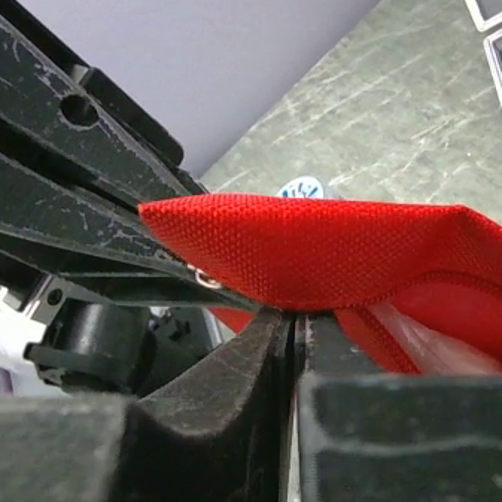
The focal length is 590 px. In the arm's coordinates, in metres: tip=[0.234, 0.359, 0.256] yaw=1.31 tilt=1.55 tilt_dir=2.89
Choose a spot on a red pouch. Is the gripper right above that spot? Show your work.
Red pouch: pixel (455, 271)
Spot straight below the gripper: (310, 292)
Gap right in the image ≈ 0.032 m
Gap up in the image ≈ 0.002 m
Image right, in the arm's axes = (cos(yaw), sin(yaw)) = (cos(1.31), sin(1.31)) = (0.258, 0.966)
Image up, in the arm's axes = (-sin(yaw), cos(yaw)) = (-0.966, 0.258)
Move = gap right × image right + gap up × image up = 0.032 × (0.258, 0.966) + 0.002 × (-0.966, 0.258) = (0.006, 0.031) m
Goal = tip + move = (0.234, 0.359) + (0.006, 0.031) = (0.240, 0.390) m
Length of the move = √(0.006² + 0.031²) = 0.032 m
Lined up (within 0.02 m)? 0.032 ≥ 0.02, so no
